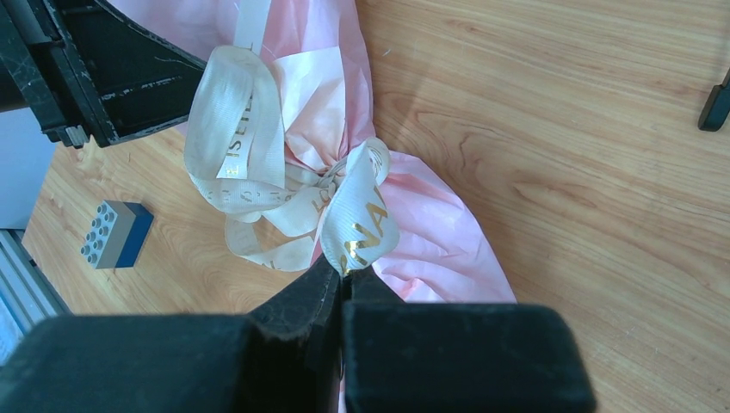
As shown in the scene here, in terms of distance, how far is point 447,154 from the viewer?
254 millimetres

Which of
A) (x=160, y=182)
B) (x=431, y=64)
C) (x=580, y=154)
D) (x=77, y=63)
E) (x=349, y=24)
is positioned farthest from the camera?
(x=160, y=182)

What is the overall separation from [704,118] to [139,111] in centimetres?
29.3

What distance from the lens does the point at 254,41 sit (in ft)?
0.761

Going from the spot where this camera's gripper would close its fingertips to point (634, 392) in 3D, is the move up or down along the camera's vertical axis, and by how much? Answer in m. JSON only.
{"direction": "down", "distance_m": 0.083}

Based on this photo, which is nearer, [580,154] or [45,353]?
[45,353]

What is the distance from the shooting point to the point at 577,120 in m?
0.220

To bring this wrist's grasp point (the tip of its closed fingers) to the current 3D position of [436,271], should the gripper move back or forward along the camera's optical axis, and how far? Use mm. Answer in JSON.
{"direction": "forward", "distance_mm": 44}

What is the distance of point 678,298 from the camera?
0.191 m

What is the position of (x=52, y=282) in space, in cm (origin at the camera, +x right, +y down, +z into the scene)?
(-40.1, 10.2, 47.4)

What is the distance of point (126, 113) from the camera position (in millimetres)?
194

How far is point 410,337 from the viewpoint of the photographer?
3.3 cm

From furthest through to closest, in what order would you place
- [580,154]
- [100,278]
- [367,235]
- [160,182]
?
1. [100,278]
2. [160,182]
3. [580,154]
4. [367,235]

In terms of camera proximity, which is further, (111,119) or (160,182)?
(160,182)

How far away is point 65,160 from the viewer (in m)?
0.488

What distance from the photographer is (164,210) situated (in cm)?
38.6

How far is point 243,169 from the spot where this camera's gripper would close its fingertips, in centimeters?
10.5

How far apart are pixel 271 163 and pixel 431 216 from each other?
0.101m

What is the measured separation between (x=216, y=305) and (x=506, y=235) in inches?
10.25

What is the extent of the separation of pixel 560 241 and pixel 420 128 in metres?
0.117

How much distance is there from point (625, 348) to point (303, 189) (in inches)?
7.98

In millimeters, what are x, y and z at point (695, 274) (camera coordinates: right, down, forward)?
(173, 36, 189)

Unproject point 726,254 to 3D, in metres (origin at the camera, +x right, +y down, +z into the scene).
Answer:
(0.184, 0.025, 0.184)

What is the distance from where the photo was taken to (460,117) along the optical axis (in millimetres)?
252

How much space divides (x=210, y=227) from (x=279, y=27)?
202 mm

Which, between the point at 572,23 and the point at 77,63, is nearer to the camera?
the point at 77,63

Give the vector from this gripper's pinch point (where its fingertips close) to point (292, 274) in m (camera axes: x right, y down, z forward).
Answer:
(-0.051, 0.039, 0.155)
